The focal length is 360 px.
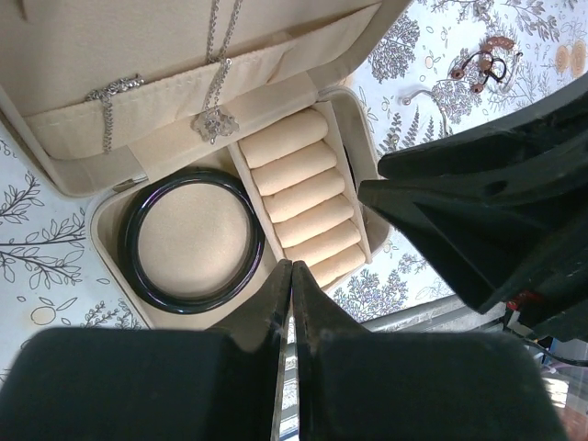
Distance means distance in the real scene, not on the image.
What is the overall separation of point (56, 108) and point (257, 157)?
89 millimetres

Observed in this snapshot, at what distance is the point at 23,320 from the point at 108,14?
13.6 centimetres

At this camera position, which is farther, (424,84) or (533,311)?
(424,84)

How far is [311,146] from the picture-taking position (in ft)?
0.636

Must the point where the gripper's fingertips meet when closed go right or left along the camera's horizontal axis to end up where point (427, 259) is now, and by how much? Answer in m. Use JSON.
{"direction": "right", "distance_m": 0.065}

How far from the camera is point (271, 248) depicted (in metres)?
0.193

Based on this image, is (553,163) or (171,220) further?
(171,220)

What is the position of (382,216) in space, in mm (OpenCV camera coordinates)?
(42, -4, 175)

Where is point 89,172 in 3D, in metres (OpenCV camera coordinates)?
(-0.079, -0.020, 0.135)

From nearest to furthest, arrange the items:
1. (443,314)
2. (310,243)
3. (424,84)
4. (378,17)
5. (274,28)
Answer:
1. (274,28)
2. (378,17)
3. (310,243)
4. (424,84)
5. (443,314)

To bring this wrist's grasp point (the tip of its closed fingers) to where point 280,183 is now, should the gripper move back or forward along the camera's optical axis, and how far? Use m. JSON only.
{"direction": "forward", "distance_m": 0.037}

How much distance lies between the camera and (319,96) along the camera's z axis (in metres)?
0.193

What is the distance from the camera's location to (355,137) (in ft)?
0.692

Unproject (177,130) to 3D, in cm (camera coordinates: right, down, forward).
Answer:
(-5.0, -4.1, 15.1)

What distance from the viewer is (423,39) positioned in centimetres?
26.0

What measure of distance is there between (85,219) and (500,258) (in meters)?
0.176

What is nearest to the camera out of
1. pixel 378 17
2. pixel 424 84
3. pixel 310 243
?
pixel 378 17

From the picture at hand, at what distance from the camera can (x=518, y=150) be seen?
0.446 ft

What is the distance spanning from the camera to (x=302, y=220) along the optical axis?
0.196 metres

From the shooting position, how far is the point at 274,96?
175mm

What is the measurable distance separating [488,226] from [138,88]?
13.2 centimetres

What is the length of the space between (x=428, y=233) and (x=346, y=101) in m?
0.090

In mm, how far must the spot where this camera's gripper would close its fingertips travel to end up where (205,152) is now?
64

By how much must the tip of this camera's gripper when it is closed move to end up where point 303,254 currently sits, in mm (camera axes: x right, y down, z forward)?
(8, -3, 51)

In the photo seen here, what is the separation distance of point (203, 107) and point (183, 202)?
0.172ft

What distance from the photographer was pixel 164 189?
0.552 feet

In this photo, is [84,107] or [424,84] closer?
[84,107]
